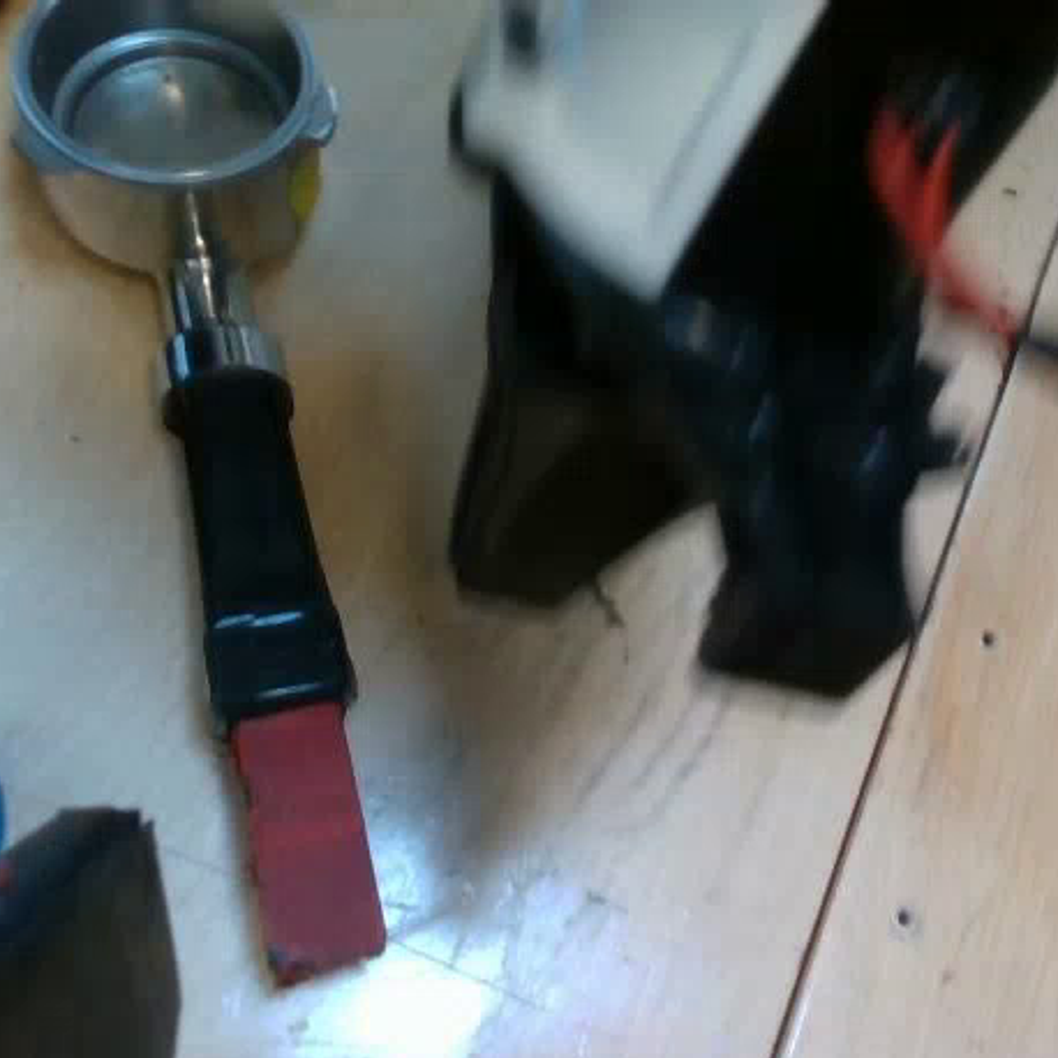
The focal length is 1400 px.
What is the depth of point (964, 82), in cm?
16.3
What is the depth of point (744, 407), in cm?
16.8
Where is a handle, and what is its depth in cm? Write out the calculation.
Pixel: (276, 636)
Opposite edges: (196, 553), (310, 532)
Size in pixels = sqrt((310 - 196)^2 + (553 - 532)^2) = 116 px
Physical size: about 2.1 cm
Depth = focal length * physical size / size in pixels = 1400 * 2.1 / 116 = 25.3 cm
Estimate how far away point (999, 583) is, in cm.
33.2
